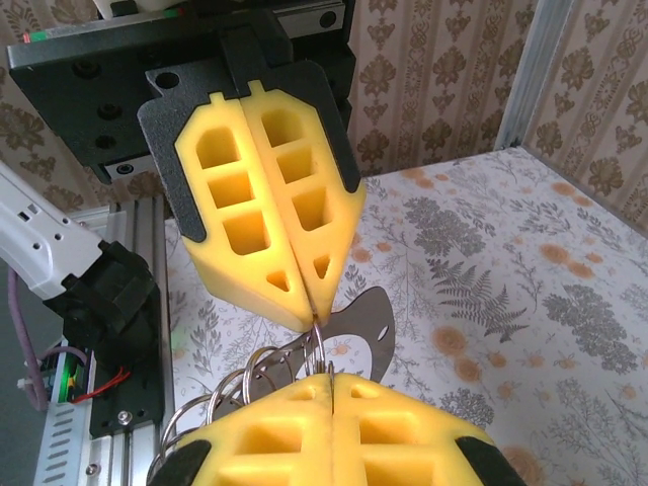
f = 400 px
(1) How far away from the viewer does the spot at (x=327, y=429) sit? Answer in metres. Tell me briefly.
Solution: About 0.066 meters from the camera.
(2) In this picture, how far from the camera is the spot at (x=591, y=175)? Answer in metres. Tell me briefly.
Solution: 0.718 meters.
(3) How far is the spot at (x=521, y=192) from where the picture was taken? Answer in metres. Tell me briefly.
Solution: Around 0.693 meters.
